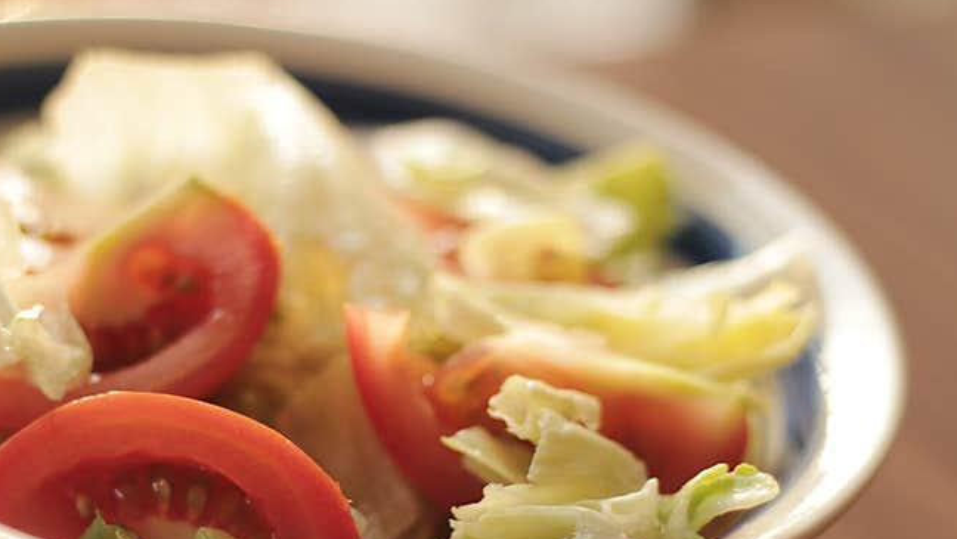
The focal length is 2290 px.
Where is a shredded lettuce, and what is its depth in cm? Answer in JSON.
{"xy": [569, 507], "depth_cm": 31.7}
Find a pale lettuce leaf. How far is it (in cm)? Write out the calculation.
Location: (649, 313)
Edges: (415, 313), (817, 313)
Size in the image = 817 - 415 = 402 px
True size ≈ 6.4 cm
Depth = focal length · true size / size in the image = 2290 · 6.4 / 402 = 36.5 cm
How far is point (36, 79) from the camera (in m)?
0.412
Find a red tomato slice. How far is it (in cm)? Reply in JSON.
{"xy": [175, 488], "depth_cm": 31.4}
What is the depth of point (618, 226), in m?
0.406
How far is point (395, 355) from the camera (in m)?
0.333
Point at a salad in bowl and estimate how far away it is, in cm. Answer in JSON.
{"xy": [297, 338], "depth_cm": 34.7}
